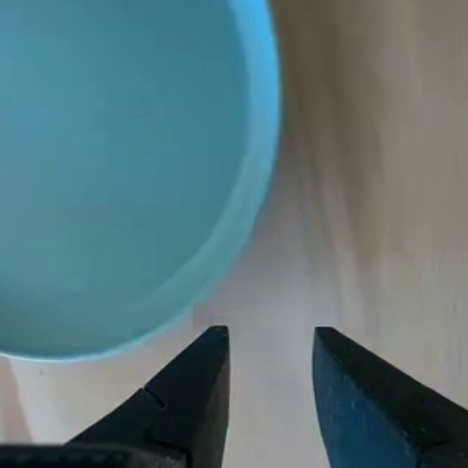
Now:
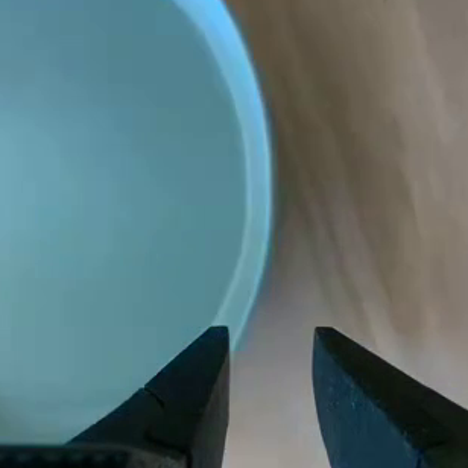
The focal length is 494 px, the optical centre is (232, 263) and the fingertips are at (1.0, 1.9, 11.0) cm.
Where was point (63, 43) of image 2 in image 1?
out of view
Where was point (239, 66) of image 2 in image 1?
[254, 15]
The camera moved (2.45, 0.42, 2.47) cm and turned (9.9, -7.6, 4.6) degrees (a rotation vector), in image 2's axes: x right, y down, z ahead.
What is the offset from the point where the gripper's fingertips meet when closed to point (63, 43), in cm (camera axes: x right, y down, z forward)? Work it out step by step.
Same point in image 1: out of view, so can't triangulate
Estimated depth ≈ 16.1 cm
Right of the camera ≈ -5.6 cm
Down from the camera ≈ -7.3 cm
Offset = (right, down, depth) - fingertips = (-5.6, -7.3, 16.1) - (1.0, 1.9, 11.0) = (-6.6, -9.2, 5.1) cm
Between the fingers? no
